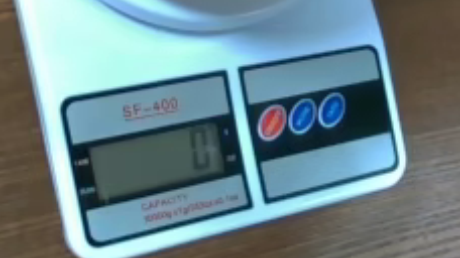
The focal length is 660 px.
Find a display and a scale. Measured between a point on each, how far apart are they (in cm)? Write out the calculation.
Display: at (172, 158), depth ≈ 24.9 cm
Scale: at (222, 115), depth ≈ 25.7 cm
Offset in the image plane ≈ 2.6 cm
Depth offset = 25.7 - 24.9 = 0.8 cm
Total distance = sqrt(offset in the image plane^2 + depth offset^2) = sqrt(2.6^2 + 0.8^2) = 2.7 cm
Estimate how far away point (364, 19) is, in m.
0.284
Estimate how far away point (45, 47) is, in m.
0.239
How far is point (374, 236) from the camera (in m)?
0.290
